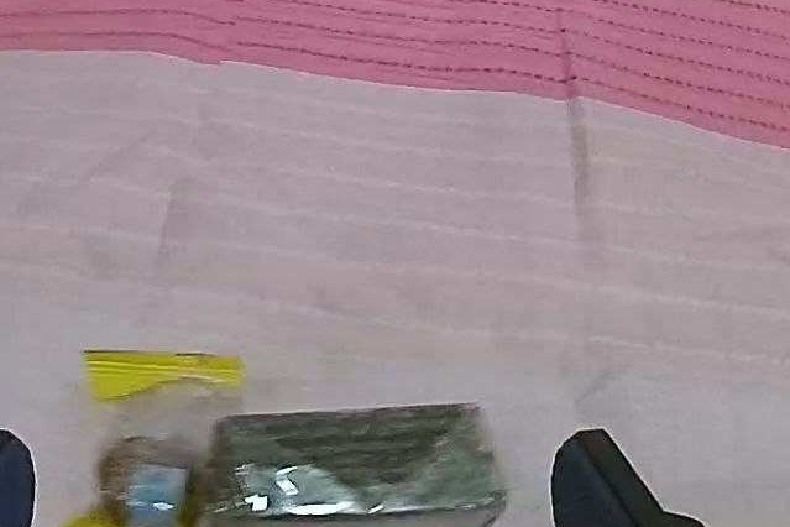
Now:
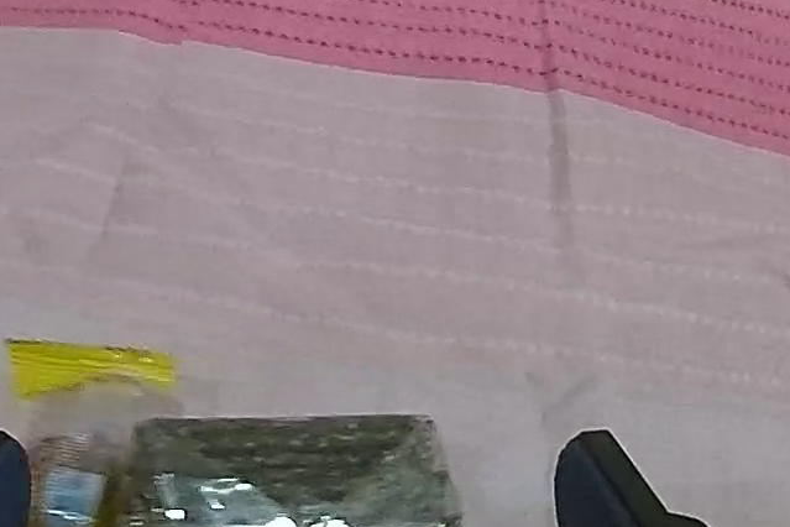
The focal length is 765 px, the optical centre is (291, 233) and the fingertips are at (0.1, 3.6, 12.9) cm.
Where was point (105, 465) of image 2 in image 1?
[185, 460]
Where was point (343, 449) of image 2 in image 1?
[401, 436]
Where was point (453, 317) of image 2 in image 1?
[490, 312]
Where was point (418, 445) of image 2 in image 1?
[466, 430]
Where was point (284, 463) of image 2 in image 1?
[350, 450]
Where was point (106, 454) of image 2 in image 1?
[185, 450]
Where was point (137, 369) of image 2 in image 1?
[206, 371]
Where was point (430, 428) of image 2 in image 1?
[477, 414]
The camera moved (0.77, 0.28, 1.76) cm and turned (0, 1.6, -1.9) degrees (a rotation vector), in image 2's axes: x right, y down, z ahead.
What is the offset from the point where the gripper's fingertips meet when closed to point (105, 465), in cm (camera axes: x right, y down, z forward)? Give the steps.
Match in image 1: (185, 460)
Lens distortion: too large to triangulate
Estimated depth ~ 14.8 cm
Right of the camera ~ -3.8 cm
Down from the camera ~ 4.8 cm
From the fingertips = (right, down, depth) - fingertips = (-3.8, 4.8, 14.8) - (0.1, 3.6, 12.9) = (-3.9, 1.2, 1.9) cm
Would the fingertips close on that exact spot? no
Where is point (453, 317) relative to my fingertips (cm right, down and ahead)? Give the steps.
Match in image 1: (490, 312)
Lens distortion: too large to triangulate
Estimated depth ~ 20.1 cm
Right of the camera = (x - centre x) * depth / focal length = (453 - 291) * 20.1 / 765 = 4.3 cm
Down from the camera = (y - centre y) * depth / focal length = (317 - 233) * 20.1 / 765 = 2.2 cm
From the fingertips = (right, down, depth) - fingertips = (4.3, 2.2, 20.1) - (0.1, 3.6, 12.9) = (4.2, -1.4, 7.2) cm
Would the fingertips close on that exact spot? no
